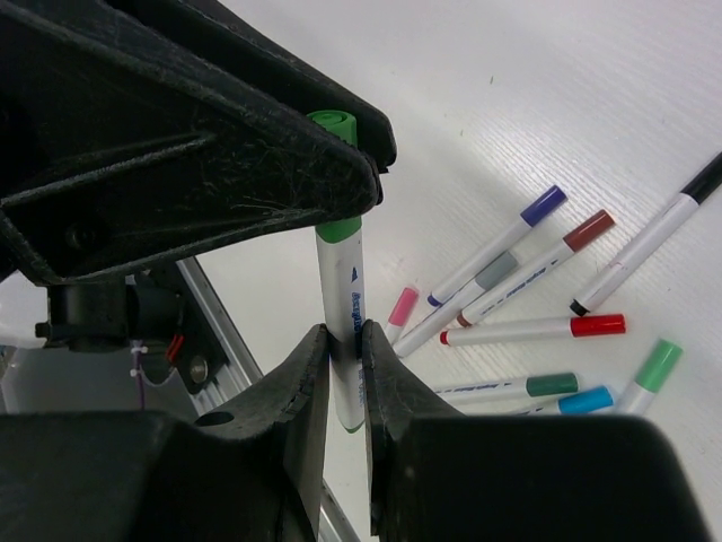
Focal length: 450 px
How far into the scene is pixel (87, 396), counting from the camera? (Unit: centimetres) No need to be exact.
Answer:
64 cm
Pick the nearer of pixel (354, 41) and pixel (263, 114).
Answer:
pixel (263, 114)
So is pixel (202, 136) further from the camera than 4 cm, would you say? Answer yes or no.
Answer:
yes
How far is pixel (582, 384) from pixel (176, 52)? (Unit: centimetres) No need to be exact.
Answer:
29 cm
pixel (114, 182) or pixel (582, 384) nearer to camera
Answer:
pixel (114, 182)
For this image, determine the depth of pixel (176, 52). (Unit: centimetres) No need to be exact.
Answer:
9 cm
